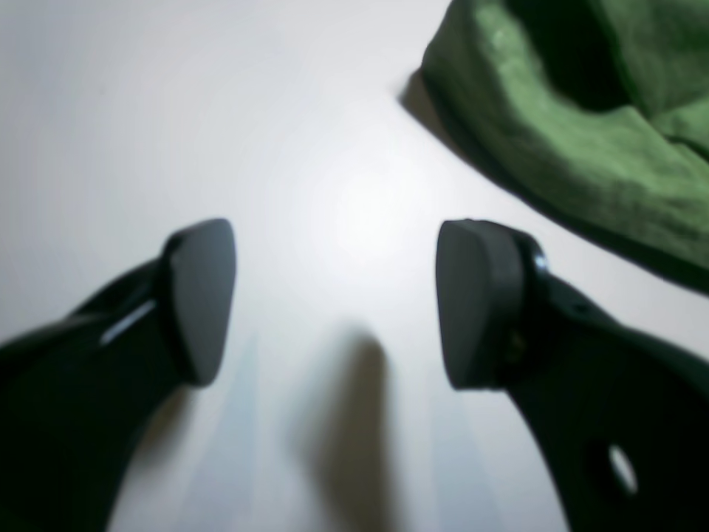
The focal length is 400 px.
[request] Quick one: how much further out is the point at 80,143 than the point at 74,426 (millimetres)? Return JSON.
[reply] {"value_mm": 88}
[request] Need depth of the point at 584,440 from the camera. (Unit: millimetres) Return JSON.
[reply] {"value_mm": 68}
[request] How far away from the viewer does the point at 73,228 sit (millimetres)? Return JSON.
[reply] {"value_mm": 136}
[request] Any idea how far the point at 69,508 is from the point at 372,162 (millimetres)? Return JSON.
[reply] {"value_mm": 147}
